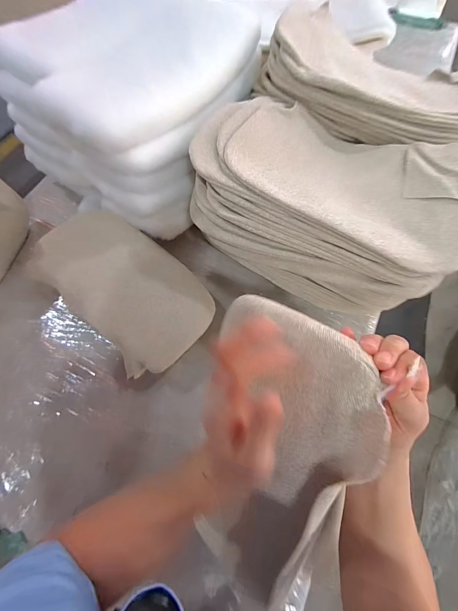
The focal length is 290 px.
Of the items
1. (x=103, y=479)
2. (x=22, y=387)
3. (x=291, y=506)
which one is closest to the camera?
(x=291, y=506)

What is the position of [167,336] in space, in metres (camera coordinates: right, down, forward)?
(-0.123, 0.062, 0.594)

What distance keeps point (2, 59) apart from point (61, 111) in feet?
0.892

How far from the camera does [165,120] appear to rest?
51.3 cm

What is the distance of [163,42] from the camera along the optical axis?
1.835ft

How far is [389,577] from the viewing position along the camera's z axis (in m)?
0.315

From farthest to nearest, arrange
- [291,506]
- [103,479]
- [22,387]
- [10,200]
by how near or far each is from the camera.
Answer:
1. [10,200]
2. [22,387]
3. [103,479]
4. [291,506]

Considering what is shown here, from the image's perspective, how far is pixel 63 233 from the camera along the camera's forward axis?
0.684m

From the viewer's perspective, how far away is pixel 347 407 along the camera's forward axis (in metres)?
0.280

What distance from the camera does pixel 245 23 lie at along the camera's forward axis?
1.910ft

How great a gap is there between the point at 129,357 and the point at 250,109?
544mm

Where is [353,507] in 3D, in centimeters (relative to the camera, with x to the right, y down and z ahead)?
(14.9, 23.8, 34.7)

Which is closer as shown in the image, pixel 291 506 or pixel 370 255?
pixel 291 506

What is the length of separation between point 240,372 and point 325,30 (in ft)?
2.574

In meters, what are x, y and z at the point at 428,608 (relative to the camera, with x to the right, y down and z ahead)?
(0.210, 0.316, 0.309)

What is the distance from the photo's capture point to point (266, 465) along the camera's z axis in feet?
0.810

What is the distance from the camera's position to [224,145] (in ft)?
1.667

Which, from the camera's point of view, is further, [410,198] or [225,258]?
[225,258]

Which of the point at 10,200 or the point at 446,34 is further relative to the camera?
the point at 446,34

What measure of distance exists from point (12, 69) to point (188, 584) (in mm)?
986

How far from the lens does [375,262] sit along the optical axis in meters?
0.450

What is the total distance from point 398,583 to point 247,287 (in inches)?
21.38

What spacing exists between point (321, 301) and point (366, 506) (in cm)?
38.6
